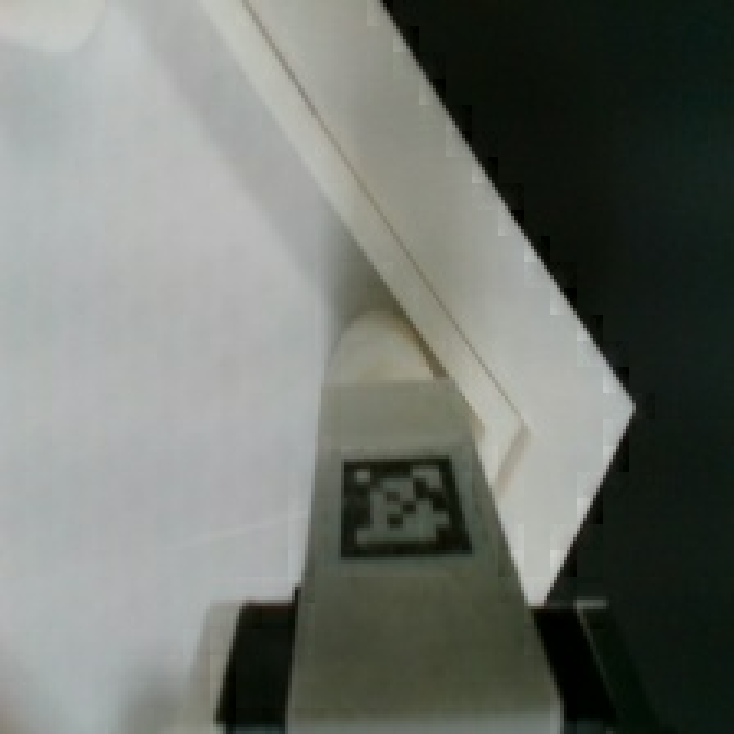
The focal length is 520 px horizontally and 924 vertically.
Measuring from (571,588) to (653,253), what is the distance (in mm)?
64

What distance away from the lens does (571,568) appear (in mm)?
168

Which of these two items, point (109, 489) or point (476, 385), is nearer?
point (476, 385)

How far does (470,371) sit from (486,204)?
24mm

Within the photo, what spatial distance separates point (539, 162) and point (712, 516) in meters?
0.088

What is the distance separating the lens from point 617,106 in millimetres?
153

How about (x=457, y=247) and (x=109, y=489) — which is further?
(x=109, y=489)

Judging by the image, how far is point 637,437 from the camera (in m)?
0.165

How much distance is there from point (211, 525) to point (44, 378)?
5.3 cm

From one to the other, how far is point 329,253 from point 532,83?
0.065 m

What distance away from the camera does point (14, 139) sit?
14.4 cm

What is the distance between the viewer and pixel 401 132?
4.89 inches

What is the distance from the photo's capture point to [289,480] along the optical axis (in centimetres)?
15.9

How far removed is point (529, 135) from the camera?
153mm

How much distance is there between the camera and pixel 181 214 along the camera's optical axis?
149 millimetres

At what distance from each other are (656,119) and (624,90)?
11 millimetres

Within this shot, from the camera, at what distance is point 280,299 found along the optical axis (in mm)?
153

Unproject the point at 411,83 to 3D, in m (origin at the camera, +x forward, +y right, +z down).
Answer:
(0.123, 0.009, -0.037)

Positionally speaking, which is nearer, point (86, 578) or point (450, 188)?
point (450, 188)

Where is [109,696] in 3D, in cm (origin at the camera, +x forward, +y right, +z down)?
(16.3, -8.2, 5.9)

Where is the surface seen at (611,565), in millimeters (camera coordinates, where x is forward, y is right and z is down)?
(169, 78, 37)
